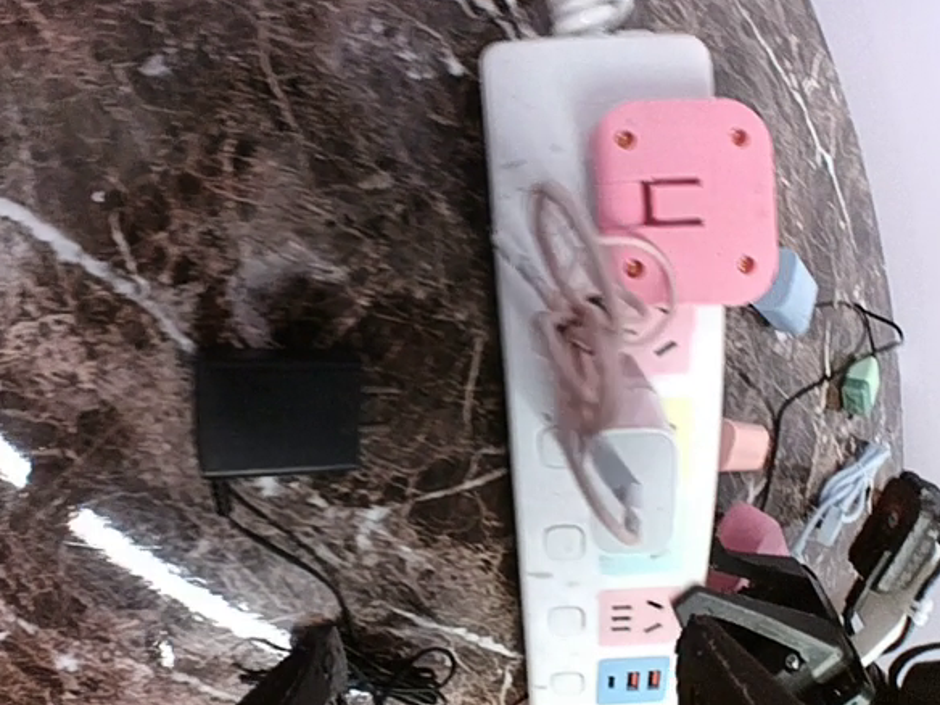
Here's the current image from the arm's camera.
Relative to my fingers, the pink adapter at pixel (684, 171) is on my right.
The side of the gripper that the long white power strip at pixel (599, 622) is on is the right.
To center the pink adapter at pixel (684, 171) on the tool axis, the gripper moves 0.052 m right and 0.076 m up.
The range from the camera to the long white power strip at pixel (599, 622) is 0.216 m.
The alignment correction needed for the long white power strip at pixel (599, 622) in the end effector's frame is 0.039 m right and 0.104 m down.
